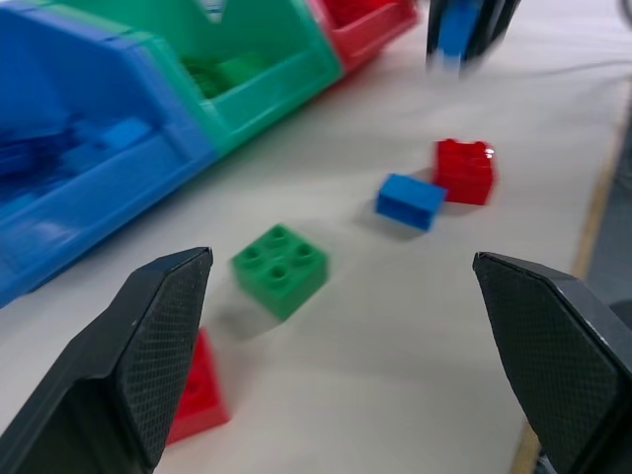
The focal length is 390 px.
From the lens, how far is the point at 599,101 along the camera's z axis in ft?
0.899

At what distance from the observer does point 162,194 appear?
0.649 ft

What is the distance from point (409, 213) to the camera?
0.203m

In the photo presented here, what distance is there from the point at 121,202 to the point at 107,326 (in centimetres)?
13.7

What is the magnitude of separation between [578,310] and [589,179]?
0.625ft

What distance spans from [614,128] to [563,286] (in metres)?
0.242

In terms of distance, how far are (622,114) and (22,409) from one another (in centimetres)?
34.1

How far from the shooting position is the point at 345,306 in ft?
0.561

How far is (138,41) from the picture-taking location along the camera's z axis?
19.2cm

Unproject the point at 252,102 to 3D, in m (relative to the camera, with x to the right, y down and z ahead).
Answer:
(-0.038, -0.082, 0.234)

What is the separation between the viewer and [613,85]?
28.7 centimetres

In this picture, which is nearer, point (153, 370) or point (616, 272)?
point (153, 370)

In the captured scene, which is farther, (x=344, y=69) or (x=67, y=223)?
(x=344, y=69)

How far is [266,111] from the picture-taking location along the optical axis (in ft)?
0.786

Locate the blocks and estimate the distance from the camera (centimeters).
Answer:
(278, 269), 17.2 centimeters

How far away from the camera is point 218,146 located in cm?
21.4

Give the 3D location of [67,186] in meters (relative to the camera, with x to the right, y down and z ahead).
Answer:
(-0.111, -0.023, 0.172)

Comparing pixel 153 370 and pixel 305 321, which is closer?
pixel 153 370
